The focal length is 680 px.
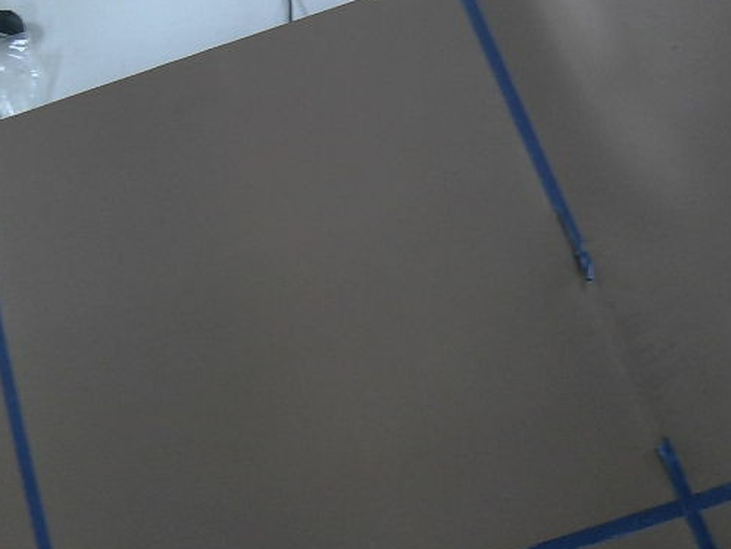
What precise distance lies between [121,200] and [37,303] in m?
0.094

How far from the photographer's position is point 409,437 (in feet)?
1.467

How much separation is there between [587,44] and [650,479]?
11.61 inches

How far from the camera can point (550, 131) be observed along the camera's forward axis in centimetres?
47.9

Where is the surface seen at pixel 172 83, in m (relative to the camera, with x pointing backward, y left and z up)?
(-0.503, 0.144, 0.143)

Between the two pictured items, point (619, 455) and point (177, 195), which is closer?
point (619, 455)

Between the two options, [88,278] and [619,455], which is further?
[88,278]

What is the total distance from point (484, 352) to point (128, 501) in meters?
0.256

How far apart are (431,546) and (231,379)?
168 mm

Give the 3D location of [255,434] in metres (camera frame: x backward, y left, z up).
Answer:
(-0.453, 0.073, -0.107)

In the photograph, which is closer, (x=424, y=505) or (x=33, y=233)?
(x=424, y=505)

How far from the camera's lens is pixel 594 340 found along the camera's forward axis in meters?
0.451

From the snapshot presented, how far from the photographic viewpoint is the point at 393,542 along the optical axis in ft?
1.431

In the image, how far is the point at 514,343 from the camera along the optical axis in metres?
0.454

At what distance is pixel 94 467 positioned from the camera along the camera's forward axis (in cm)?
45.6

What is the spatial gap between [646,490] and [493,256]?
173mm

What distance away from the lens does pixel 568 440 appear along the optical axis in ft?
1.448

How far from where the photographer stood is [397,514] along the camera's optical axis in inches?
17.29

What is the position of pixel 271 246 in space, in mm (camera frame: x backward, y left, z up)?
(-476, 66, 20)

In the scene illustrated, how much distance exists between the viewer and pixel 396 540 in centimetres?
43.6

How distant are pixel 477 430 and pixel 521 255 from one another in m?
0.120
